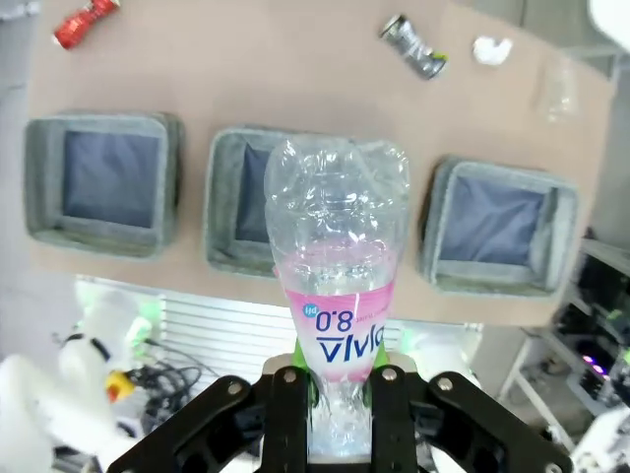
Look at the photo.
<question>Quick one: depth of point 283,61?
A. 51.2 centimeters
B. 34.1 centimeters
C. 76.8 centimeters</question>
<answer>A.</answer>
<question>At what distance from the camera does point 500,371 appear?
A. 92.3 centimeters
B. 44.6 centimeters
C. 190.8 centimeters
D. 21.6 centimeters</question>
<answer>C.</answer>
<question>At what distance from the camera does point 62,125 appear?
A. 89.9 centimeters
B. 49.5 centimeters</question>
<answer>B.</answer>
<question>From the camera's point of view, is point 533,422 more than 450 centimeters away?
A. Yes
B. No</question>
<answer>B.</answer>
